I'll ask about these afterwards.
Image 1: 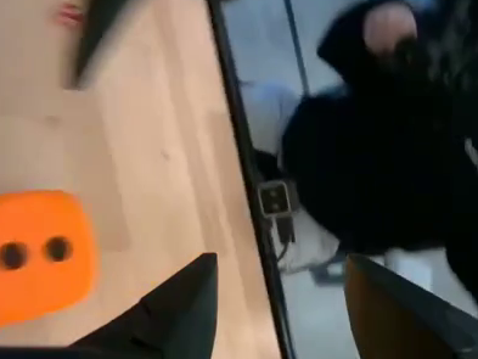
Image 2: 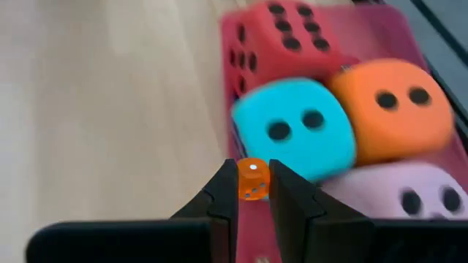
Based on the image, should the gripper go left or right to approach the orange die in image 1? Left.
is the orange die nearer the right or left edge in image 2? Right.
